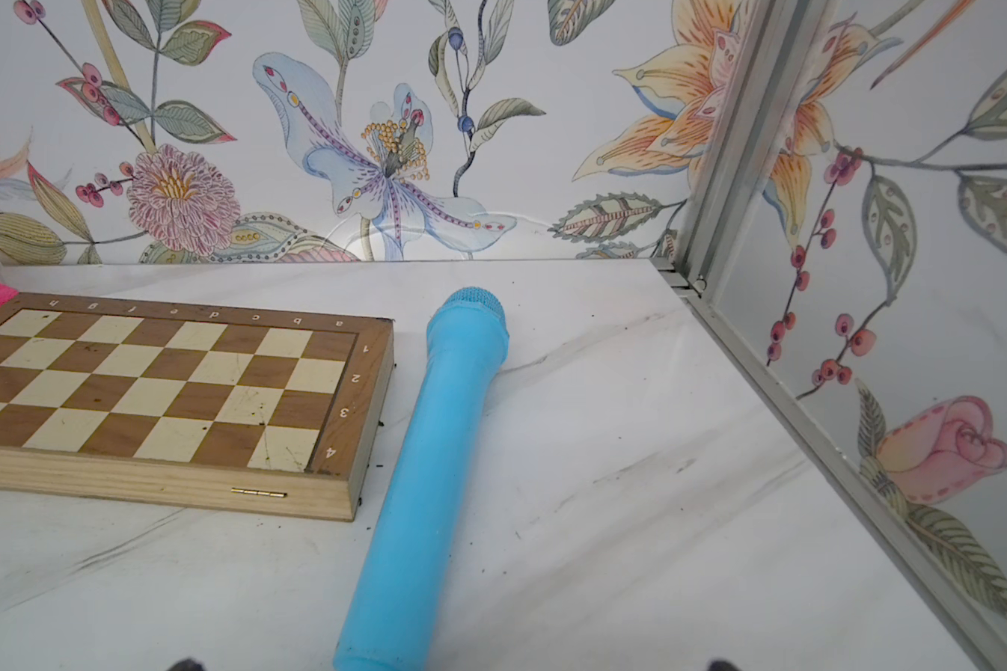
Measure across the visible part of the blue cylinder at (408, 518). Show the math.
Actual size ≈ 3.0 cm
Opposite edges: (381, 511), (455, 532)
Apparent size = √((455 − 381)² + (532 − 511)²) = 77 px
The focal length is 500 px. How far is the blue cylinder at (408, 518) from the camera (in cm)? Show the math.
Depth = focal length × actual size / apparent size = 500 × 3.0 / 77 = 19.5 cm
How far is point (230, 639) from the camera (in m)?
0.194
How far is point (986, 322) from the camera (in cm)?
25.7
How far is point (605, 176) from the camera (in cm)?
44.4
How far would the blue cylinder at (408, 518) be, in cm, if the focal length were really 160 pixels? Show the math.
Depth = focal length × actual size / apparent size = 160 × 3.0 / 77 = 6.2 cm
